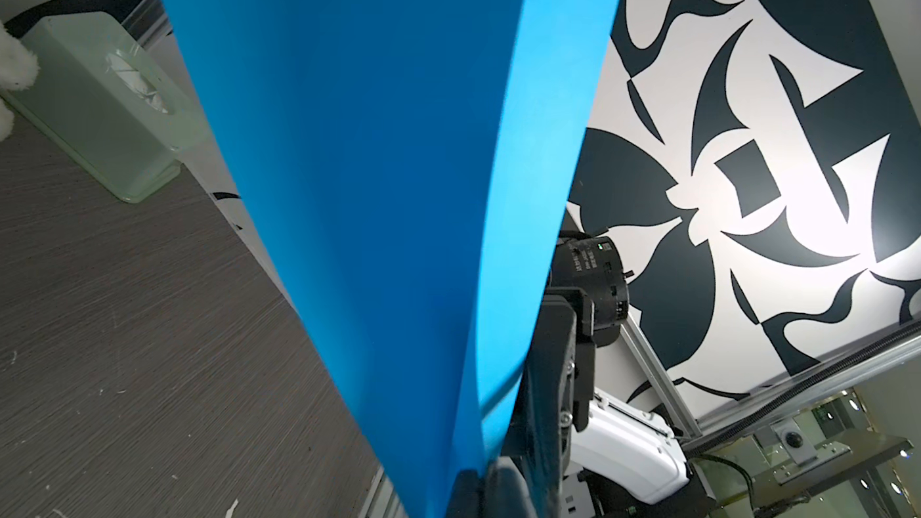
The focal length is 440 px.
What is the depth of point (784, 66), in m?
0.621
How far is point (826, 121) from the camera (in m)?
0.631
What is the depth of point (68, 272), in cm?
47.0
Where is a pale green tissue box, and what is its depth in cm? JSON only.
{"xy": [101, 101], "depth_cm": 51.7}
